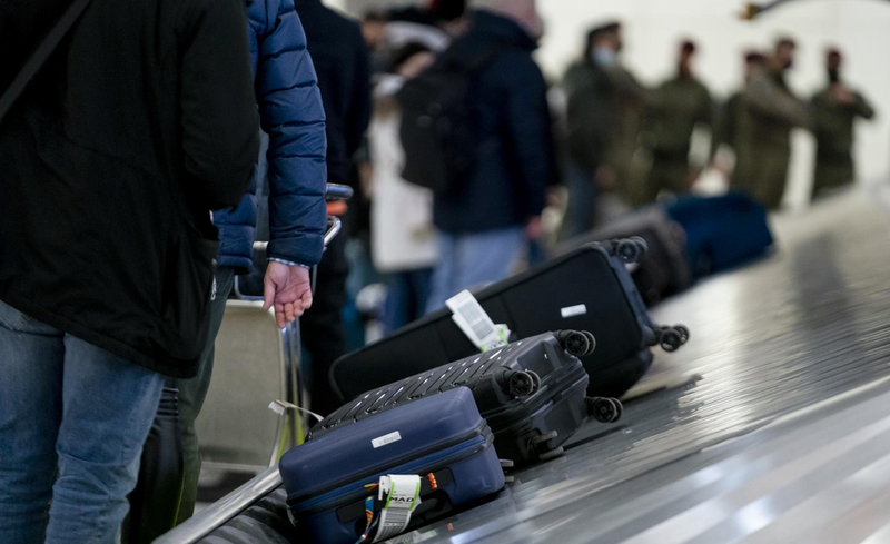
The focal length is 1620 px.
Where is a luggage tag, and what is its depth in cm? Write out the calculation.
Position in the image: (476, 323)
Endpoints: (452, 297), (502, 346)
Span in the image = √((502 - 452)² + (346 - 297)²) = 70 px
Physical span ≈ 15.8 cm
Distance from the camera = focal length · physical span / span in the image = 1620 · 15.8 / 70 = 365.7 cm
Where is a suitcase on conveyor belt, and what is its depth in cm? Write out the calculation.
Position in the image: (527, 315)
Endpoints: (334, 365), (684, 328)
Span in the image = √((684 - 334)² + (365 - 328)²) = 352 px
Physical span ≈ 79.7 cm
Distance from the camera = focal length · physical span / span in the image = 1620 · 79.7 / 352 = 366.8 cm
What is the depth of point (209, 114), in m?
2.962
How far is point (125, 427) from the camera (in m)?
3.026
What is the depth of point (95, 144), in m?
2.955
